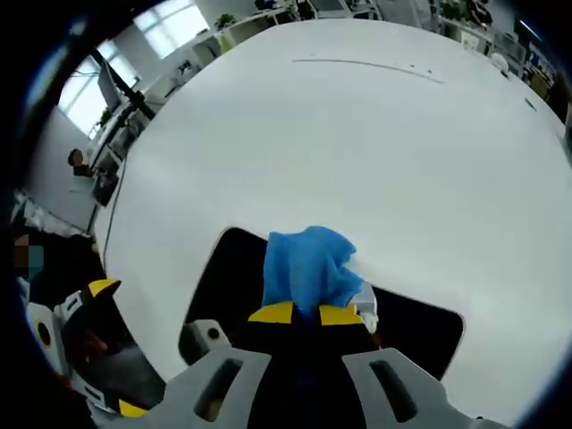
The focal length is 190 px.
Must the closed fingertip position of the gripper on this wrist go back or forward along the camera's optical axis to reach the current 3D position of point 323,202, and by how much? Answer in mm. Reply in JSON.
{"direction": "forward", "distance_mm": 36}

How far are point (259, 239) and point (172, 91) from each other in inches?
172.87

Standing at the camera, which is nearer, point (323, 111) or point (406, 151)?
point (406, 151)

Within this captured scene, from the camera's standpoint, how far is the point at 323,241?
4.64 inches

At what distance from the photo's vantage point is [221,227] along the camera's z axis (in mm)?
183

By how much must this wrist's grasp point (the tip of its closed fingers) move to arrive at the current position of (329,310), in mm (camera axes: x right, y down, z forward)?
(8, -3, -32)

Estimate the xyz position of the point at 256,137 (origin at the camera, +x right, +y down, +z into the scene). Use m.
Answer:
(-0.048, -0.101, 0.220)

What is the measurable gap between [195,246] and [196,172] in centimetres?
10.7

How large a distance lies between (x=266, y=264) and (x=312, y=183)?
0.087m

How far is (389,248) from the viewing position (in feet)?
0.445

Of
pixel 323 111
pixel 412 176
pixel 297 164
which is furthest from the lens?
pixel 323 111

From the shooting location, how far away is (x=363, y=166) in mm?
167

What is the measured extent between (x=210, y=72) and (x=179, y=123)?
28.3cm

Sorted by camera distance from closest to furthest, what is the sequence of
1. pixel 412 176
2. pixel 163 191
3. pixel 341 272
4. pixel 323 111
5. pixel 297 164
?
1. pixel 341 272
2. pixel 412 176
3. pixel 297 164
4. pixel 323 111
5. pixel 163 191

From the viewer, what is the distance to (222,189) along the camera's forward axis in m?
0.202

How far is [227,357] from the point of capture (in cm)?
5.1

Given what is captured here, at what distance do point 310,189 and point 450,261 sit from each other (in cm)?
14.3

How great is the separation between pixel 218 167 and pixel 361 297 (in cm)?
21.0

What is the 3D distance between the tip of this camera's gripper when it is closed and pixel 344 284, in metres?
0.031

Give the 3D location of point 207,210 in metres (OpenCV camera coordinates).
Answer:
(-0.098, -0.008, 0.197)

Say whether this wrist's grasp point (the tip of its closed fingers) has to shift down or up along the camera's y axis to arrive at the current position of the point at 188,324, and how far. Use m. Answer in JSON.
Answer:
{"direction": "down", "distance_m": 0.054}

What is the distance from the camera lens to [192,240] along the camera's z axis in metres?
0.188

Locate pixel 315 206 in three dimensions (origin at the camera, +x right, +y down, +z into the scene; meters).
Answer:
(0.018, -0.009, 0.165)

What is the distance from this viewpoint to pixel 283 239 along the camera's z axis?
5.05 inches

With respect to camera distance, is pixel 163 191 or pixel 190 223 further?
pixel 163 191

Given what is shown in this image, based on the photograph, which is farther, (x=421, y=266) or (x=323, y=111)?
(x=323, y=111)

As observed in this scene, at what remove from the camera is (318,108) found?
21.3 cm
